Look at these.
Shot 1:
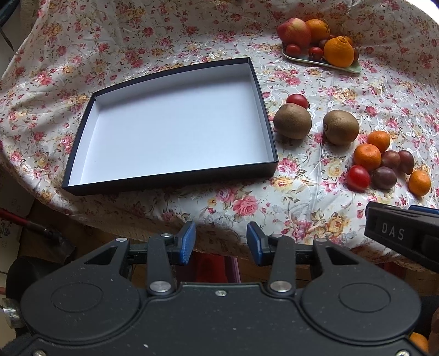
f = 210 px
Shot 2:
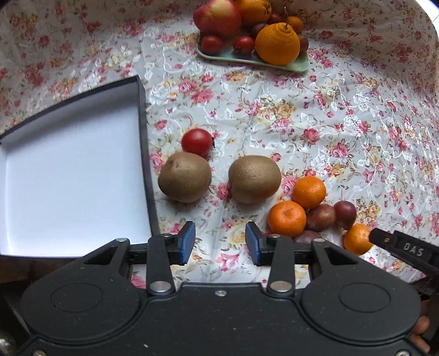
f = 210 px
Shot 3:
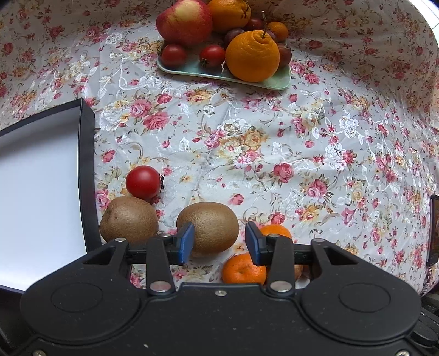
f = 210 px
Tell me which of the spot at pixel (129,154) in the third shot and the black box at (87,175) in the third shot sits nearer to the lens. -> The black box at (87,175) in the third shot.
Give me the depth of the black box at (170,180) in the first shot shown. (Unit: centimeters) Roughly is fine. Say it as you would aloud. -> Twenty-five centimetres.
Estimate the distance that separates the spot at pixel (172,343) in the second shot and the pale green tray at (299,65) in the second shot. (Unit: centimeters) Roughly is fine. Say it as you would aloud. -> Thirty-six centimetres.
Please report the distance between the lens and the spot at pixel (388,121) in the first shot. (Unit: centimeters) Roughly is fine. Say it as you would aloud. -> Twenty-seven centimetres.
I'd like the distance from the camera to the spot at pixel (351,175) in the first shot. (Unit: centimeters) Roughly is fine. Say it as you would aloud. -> Twenty-three centimetres.
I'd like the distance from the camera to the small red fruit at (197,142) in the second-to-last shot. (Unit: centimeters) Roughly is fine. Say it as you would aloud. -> Twenty-two centimetres.
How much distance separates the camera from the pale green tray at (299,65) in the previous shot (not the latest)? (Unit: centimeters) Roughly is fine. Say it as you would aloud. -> Twenty-eight centimetres.
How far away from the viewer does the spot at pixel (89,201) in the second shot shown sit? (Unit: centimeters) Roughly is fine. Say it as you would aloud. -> Twenty-two centimetres.
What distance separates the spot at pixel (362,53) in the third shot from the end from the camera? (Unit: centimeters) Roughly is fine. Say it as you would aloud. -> Thirty-six centimetres.
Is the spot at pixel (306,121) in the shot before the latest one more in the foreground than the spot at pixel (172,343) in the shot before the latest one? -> Nope.
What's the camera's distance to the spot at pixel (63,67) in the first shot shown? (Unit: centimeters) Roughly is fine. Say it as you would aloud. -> Thirty centimetres.
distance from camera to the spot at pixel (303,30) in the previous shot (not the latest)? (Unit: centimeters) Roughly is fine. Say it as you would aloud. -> Thirty centimetres.
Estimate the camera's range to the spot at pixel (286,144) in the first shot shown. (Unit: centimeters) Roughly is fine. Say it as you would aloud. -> Twenty-eight centimetres.
